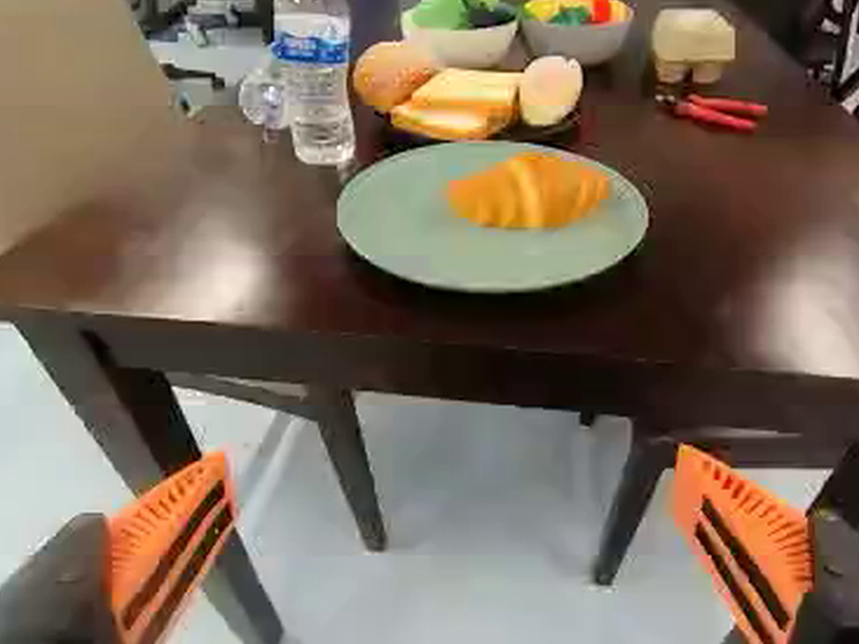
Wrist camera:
1. A sideways reach starts at the worktop at x=806, y=235 and ends at the croissant at x=527, y=193. Which image direction is that, right or left?
Left.
2. Pushing the worktop at x=806, y=235 rightward: does that bring it nearer the image centre?
No.
